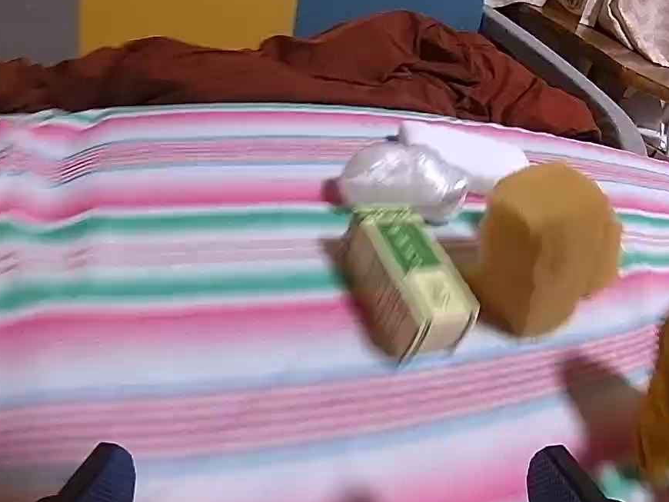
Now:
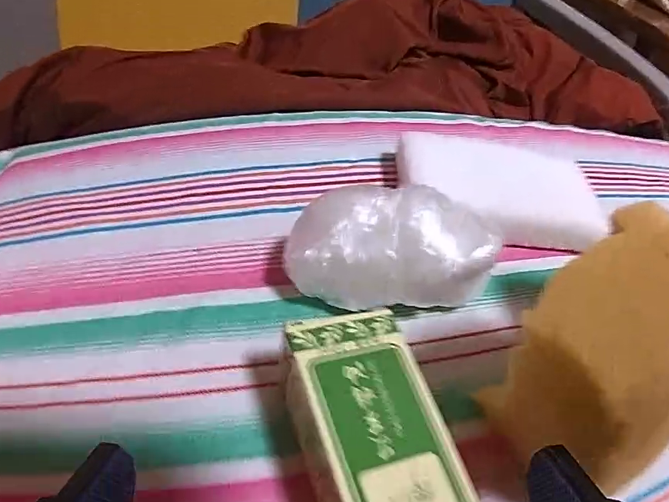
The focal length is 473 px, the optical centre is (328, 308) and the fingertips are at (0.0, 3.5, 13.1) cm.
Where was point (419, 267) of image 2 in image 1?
[423, 192]
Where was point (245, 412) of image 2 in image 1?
[322, 266]
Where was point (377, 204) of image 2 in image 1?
[399, 152]
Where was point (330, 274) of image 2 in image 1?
[370, 194]
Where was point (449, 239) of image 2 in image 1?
[440, 177]
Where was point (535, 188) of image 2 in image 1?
[491, 159]
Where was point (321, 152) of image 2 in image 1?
[346, 130]
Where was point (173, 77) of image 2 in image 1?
[234, 69]
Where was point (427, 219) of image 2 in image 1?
[428, 164]
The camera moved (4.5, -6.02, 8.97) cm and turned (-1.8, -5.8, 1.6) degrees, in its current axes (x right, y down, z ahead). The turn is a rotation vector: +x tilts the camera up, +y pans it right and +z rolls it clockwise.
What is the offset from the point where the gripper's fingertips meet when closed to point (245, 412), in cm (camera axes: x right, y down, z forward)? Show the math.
In image 1: (322, 266)
Lens distortion: small
Corrected for the turn = (322, 266) rotated by (1.8, 5.8, -1.6) degrees = (369, 250)
Shift in y = 250 - 412 = -162 px
Pixels from centre = 250 - 308 = -58 px
Depth = (focal length · move down - pixels from centre · move ahead) / shift = (473 · (-6.02) - (-58) · 8.97) / (-162) = (-2847.46 - (-520.26)) / (-162) = -2327.2 / (-162) = 14.4 cm
Right of the camera ≈ -2.6 cm
Down from the camera ≈ 3.3 cm
From the fingertips = (right, down, depth) - fingertips = (-2.6, 3.3, 14.4) - (0.0, 3.5, 13.1) = (-2.6, -0.2, 1.3) cm
Would closing now pinch that exact spot? maybe
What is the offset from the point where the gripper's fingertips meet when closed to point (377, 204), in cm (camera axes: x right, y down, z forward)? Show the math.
In image 1: (399, 152)
Lens distortion: too large to triangulate
Depth by eye ≈ 15.2 cm
Right of the camera = (x - centre x) · depth / focal length = (377 - 328) · 15.2 / 473 = 1.6 cm
Down from the camera = (y - centre y) · depth / focal length = (204 - 308) · 15.2 / 473 = -3.3 cm
From the fingertips = (right, down, depth) - fingertips = (1.6, -3.3, 15.2) - (0.0, 3.5, 13.1) = (1.6, -6.8, 2.1) cm
Would closing now pinch that exact spot? no
